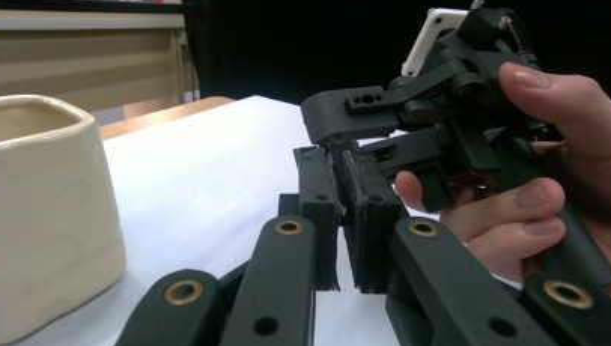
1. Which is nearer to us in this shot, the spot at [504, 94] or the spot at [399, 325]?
The spot at [399, 325].
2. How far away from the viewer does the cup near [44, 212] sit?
The camera is 15.4 cm from the cup near [44, 212].
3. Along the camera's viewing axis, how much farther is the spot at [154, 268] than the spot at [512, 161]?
Close to 5.9 cm.
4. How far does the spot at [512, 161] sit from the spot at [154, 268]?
I'd say 23.3 cm.
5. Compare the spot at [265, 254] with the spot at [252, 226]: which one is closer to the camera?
the spot at [265, 254]
